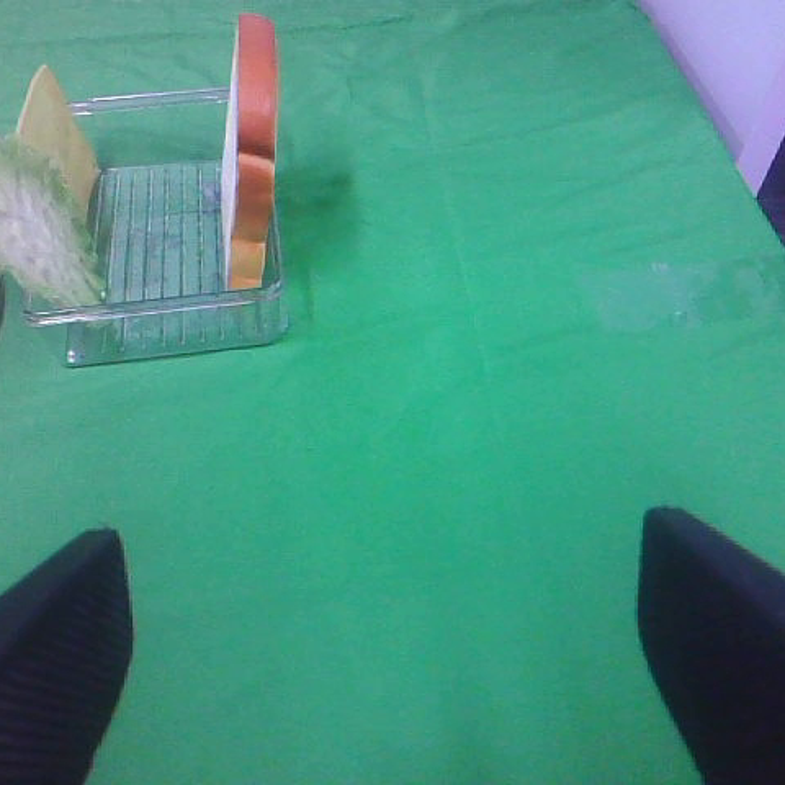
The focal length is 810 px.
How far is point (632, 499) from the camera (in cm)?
39.7
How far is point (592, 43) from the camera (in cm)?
65.8
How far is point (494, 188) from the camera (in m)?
0.545
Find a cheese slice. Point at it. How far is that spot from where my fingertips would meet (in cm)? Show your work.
Where the fingertips would meet: at (375, 575), depth ≈ 12.0 cm
Cheese slice: at (48, 126), depth ≈ 49.2 cm
Forward = object depth - fingertip depth = 49.2 - 12.0 = 37.2 cm
Right of the fingertips ≈ -19.5 cm
Down from the fingertips ≈ -17.3 cm
Total distance = √(forward² + right² + down²) = √(37.2² + (-19.5)² + (-17.3)²) = 45.4 cm
